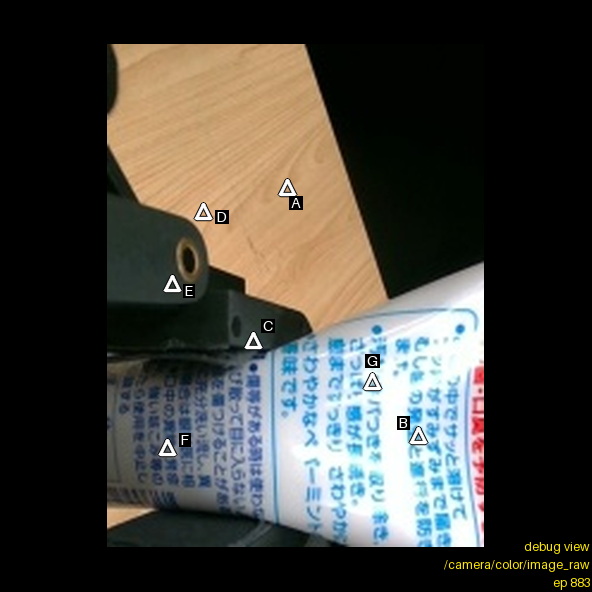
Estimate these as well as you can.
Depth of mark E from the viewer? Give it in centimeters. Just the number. 6.7
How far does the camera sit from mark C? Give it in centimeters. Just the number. 7.9
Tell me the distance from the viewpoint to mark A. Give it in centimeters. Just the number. 44.1
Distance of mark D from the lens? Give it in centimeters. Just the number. 36.7
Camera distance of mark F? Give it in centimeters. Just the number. 8.2
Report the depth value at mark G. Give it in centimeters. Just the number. 7.8
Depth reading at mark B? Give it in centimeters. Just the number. 7.6
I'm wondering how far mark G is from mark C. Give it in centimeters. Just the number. 1.9
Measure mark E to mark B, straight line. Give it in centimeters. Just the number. 4.2
